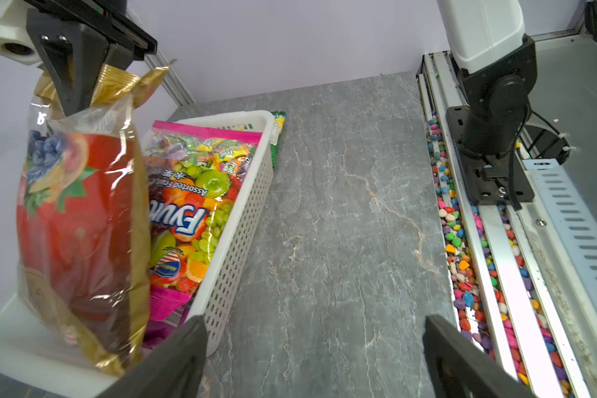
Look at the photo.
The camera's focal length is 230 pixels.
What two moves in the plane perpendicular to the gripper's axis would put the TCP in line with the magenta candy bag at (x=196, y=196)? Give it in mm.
Shift 151 mm left and 43 mm down.
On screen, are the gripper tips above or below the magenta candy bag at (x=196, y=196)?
The gripper tips appear below the magenta candy bag at (x=196, y=196) in the photo.
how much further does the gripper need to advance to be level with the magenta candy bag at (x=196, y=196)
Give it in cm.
Approximately 20.3 cm.
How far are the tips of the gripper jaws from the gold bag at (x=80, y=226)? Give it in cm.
My estimate: 19.3 cm.
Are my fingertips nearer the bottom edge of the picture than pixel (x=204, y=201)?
Yes.
